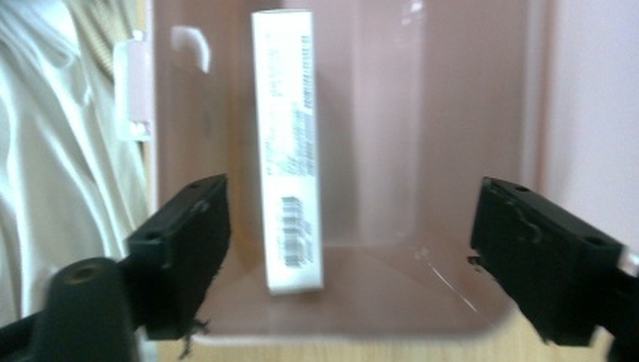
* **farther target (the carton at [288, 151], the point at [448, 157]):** the point at [448, 157]
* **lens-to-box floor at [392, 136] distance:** 258 mm
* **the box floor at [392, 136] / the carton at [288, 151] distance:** 146 mm
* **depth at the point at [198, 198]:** 82 mm
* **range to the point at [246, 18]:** 248 mm
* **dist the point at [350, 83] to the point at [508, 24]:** 129 mm
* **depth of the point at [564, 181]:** 264 mm
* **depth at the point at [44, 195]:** 233 mm
